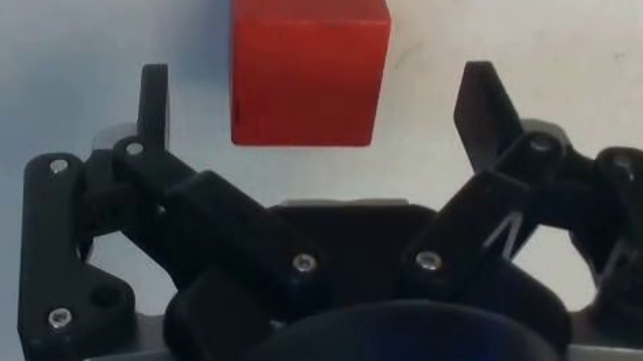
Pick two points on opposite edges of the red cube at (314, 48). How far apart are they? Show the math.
Physical size ≈ 4.9 cm
Edge pixels: (233, 48), (386, 48)
Size in the image = 386 − 233 = 153 px
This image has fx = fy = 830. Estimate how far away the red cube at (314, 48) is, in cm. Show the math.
Distance = focal length × physical size ÷ size in the image = 830 × 4.9 ÷ 153 = 26.6 cm
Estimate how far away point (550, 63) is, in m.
0.33
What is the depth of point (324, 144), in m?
0.29
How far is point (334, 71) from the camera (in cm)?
27.3
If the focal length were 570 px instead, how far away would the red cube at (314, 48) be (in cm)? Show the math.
Distance = focal length × physical size ÷ size in the image = 570 × 4.9 ÷ 153 = 18.3 cm
